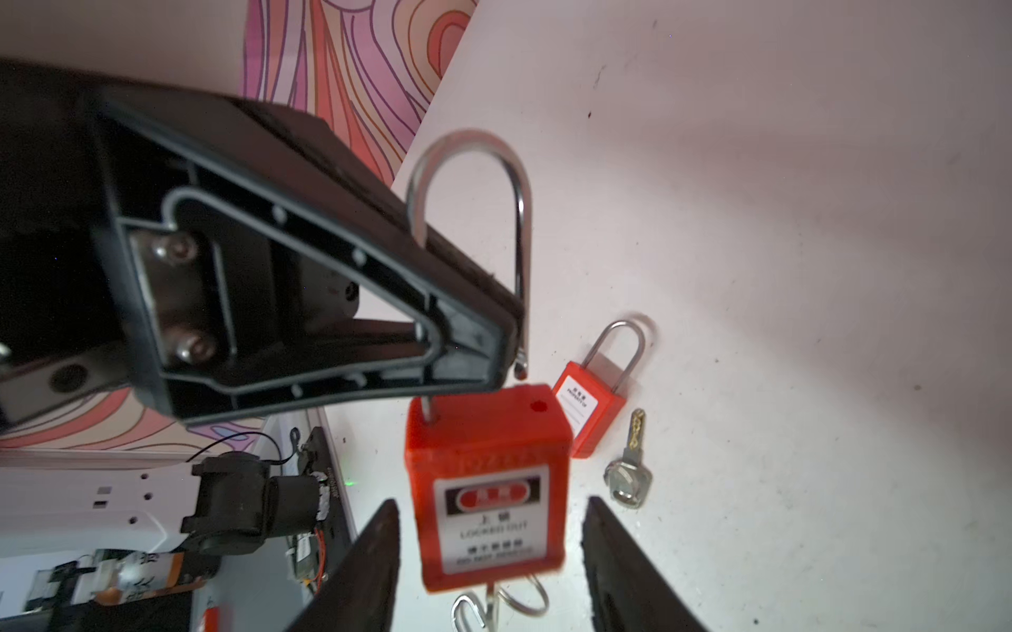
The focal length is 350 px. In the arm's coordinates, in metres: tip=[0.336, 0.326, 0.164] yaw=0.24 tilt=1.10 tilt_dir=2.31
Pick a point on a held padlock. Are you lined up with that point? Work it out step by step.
Held padlock: at (488, 481)
Spot straight below the gripper: (482, 517)
Error right in the picture ≈ 0.011 m
Error up in the picture ≈ 0.009 m
Picture right, in the arm's axes = (cos(yaw), sin(yaw)) = (cos(0.24), sin(0.24)) = (0.971, 0.238)
Picture up, in the arm's axes = (-sin(yaw), cos(yaw)) = (-0.238, 0.971)
Move = error right × picture right + error up × picture up = 0.011 × (0.971, 0.238) + 0.009 × (-0.238, 0.971) = (0.009, 0.011) m
Goal = tip + move = (0.336, 0.326) + (0.009, 0.011) = (0.345, 0.337) m
Length of the move = √(0.009² + 0.011²) = 0.014 m
Lined up (within 0.02 m)? 0.014 < 0.02, so yes
